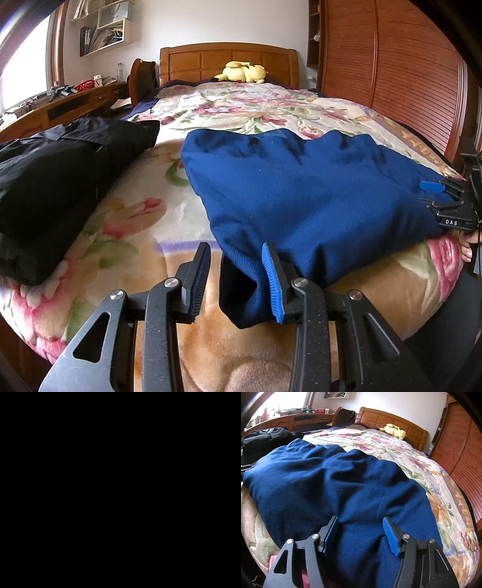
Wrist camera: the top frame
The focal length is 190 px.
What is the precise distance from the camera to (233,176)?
170 millimetres

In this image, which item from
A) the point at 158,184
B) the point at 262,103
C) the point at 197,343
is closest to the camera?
the point at 197,343

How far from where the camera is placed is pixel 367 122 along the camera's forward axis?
651 millimetres

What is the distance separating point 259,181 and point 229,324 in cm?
11.5

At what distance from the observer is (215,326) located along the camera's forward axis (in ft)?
0.320

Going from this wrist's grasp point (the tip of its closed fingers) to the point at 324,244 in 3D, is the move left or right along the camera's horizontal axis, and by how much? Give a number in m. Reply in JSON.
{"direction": "right", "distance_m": 0.061}

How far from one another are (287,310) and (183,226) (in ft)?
0.460

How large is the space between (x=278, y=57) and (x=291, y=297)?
213.5 centimetres

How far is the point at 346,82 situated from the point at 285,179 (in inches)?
61.75

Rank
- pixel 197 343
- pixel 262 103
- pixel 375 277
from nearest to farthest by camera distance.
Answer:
pixel 197 343 → pixel 375 277 → pixel 262 103

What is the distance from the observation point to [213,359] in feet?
0.266

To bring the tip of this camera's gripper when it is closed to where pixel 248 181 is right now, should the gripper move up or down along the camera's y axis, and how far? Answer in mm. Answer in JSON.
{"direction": "up", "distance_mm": 53}

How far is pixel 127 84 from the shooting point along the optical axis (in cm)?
135.3

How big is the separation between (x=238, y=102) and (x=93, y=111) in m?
1.197

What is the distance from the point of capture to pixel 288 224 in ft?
0.445

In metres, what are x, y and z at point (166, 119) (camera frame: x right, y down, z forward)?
(-0.242, -0.285, 0.562)

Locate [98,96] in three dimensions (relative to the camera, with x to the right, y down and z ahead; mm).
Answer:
(-1102, -853, 995)

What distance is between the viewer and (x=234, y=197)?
0.506ft

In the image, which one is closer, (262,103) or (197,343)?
(197,343)

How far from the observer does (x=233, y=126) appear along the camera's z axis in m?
0.482

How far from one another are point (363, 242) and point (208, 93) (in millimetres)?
1310

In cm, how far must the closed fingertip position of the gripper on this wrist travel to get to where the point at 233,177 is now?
6.9

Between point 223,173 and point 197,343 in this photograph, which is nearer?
point 197,343

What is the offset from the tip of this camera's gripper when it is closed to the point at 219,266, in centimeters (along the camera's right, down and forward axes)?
(-1.3, 1.3, 0.3)

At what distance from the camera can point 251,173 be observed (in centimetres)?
16.7

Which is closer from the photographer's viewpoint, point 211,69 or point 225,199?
point 225,199

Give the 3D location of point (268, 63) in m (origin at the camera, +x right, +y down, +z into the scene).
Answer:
(0.325, -1.424, 1.491)
